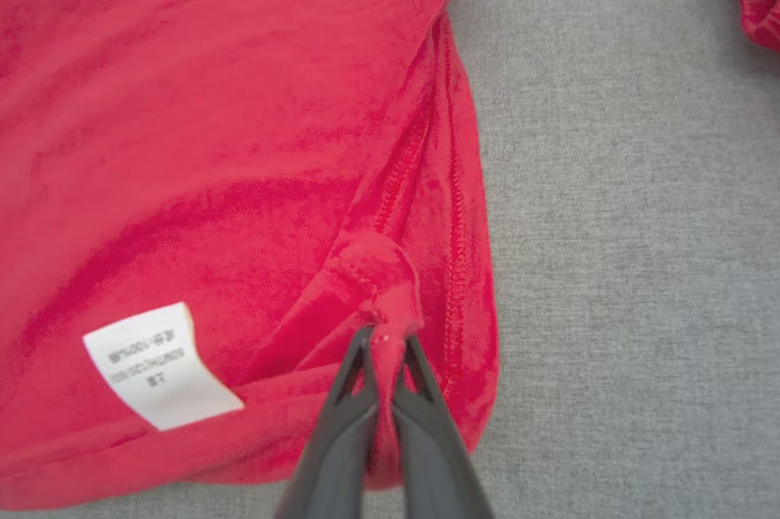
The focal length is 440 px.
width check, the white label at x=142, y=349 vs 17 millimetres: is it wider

yes

